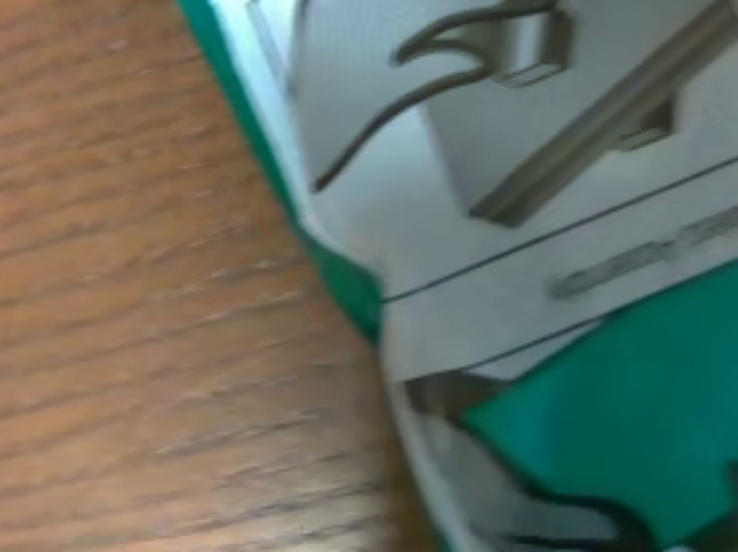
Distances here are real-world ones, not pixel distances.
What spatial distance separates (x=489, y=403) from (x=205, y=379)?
47 millimetres

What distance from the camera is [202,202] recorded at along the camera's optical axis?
12.2 cm

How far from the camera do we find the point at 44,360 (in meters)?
0.128

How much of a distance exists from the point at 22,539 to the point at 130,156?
0.057m

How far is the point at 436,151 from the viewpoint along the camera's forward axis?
3.55 inches

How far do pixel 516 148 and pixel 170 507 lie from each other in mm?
72

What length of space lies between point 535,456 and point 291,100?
4.6cm

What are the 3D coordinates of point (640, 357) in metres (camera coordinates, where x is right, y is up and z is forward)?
(0.028, -0.008, 0.086)

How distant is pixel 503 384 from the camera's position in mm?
90

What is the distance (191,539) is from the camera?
12.3cm

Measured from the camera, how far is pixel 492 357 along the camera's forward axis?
9.0 cm

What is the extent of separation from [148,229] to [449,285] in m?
0.051

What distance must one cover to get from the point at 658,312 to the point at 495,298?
17 mm

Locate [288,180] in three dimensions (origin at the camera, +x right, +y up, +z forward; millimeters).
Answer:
(-9, 10, 98)

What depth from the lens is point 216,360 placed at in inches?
4.81

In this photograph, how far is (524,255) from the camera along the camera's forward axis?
0.289 feet

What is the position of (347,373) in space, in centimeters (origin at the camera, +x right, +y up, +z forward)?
(-0.3, -1.3, 11.8)

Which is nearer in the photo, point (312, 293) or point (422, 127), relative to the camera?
point (422, 127)

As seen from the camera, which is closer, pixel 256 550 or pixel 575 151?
pixel 575 151

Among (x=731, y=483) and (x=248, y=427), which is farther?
(x=248, y=427)

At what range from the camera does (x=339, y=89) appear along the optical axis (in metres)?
0.093
